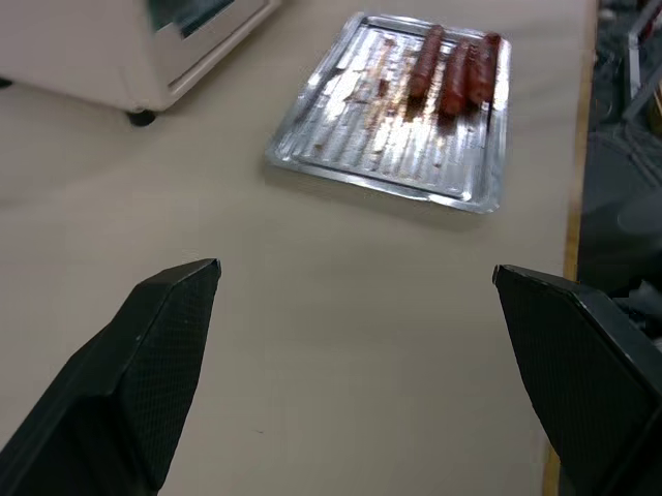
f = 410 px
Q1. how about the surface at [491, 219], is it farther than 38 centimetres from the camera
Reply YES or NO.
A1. NO.

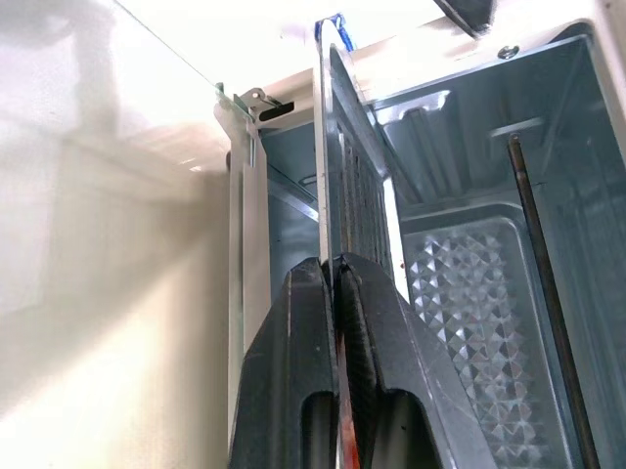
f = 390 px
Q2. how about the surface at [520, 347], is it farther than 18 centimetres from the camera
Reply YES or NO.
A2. YES.

